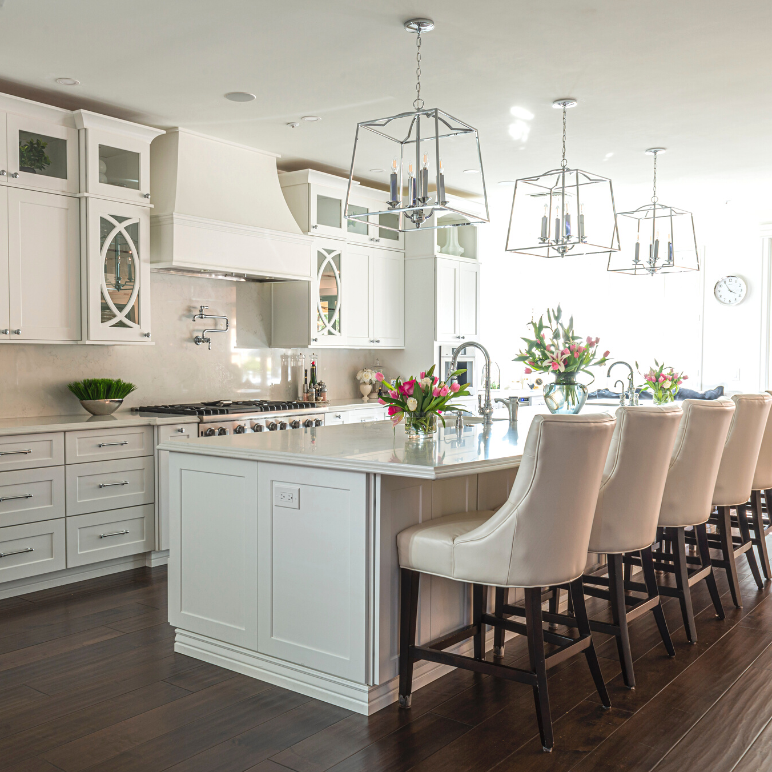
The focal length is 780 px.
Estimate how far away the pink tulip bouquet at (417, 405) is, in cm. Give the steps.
Edge pixels: (379, 393), (469, 393)
Actual size ~ 36.9 cm
Apparent size = 469 - 379 = 90 px
Distance from the camera = focal length * actual size / apparent size = 780 * 36.9 / 90 = 319.8 cm
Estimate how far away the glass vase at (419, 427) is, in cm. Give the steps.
Edge pixels: (404, 426), (437, 426)
Actual size ~ 13.7 cm
Apparent size = 437 - 404 = 33 px
Distance from the camera = focal length * actual size / apparent size = 780 * 13.7 / 33 = 323.8 cm
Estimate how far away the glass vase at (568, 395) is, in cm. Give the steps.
Edge pixels: (543, 392), (587, 392)
Actual size ~ 23.9 cm
Apparent size = 587 - 543 = 44 px
Distance from the camera = focal length * actual size / apparent size = 780 * 23.9 / 44 = 423.7 cm
